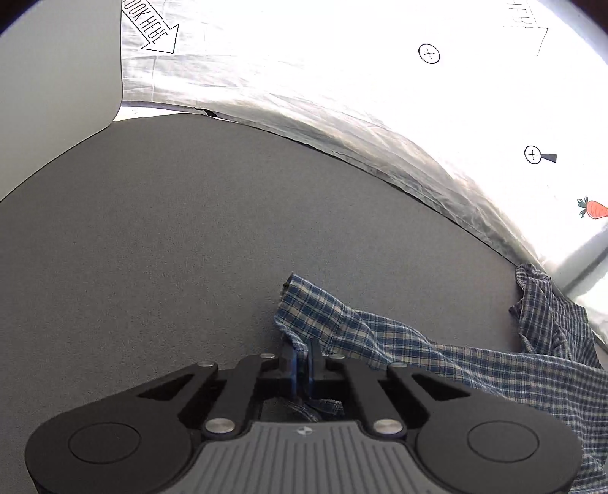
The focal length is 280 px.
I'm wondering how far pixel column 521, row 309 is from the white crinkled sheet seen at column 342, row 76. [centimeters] Close to 36.8 cm.
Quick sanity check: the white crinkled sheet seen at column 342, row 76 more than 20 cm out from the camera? yes
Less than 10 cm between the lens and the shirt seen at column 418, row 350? no
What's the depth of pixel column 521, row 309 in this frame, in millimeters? That's 248 mm.
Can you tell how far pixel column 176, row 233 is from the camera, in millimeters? Close to 210 mm.
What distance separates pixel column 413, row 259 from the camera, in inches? It's roughly 10.7 in from the lens.
